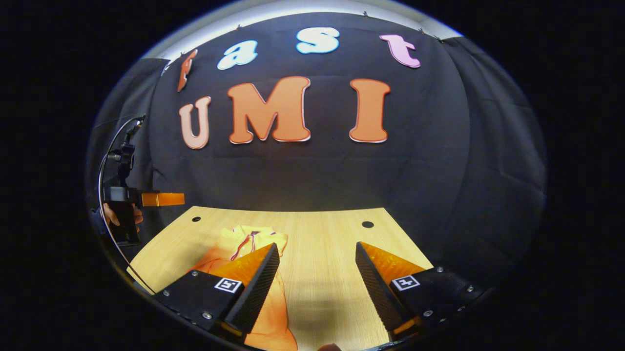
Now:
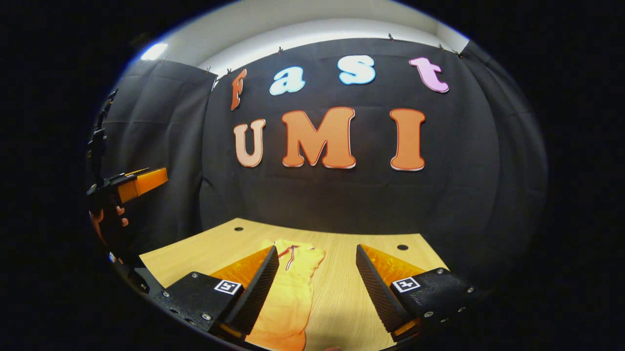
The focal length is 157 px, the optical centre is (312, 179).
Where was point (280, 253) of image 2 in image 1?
[241, 242]
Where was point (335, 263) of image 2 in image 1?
[300, 248]
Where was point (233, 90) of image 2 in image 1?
[181, 71]
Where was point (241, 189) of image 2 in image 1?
[192, 174]
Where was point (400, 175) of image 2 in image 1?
[360, 148]
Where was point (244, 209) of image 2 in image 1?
[198, 196]
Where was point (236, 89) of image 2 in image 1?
[184, 70]
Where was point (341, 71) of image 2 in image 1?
[299, 41]
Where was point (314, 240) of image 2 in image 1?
[273, 222]
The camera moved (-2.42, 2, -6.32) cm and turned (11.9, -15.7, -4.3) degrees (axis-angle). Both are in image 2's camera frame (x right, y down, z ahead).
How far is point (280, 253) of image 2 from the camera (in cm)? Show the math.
In image 1: (241, 242)
Lens distortion: too large to triangulate
Estimated depth ~ 54.4 cm
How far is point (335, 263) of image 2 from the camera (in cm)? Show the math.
In image 1: (300, 248)
Lens distortion: too large to triangulate
Estimated depth ~ 47.6 cm
